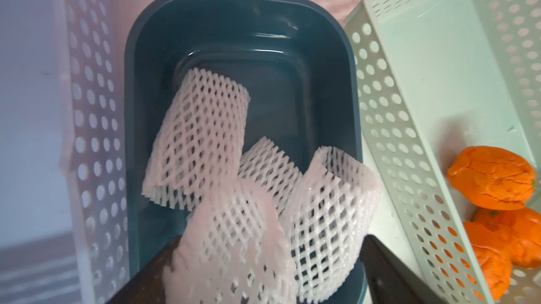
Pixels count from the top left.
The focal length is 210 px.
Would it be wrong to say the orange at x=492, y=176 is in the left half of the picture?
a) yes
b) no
a
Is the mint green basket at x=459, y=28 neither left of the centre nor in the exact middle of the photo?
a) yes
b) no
a
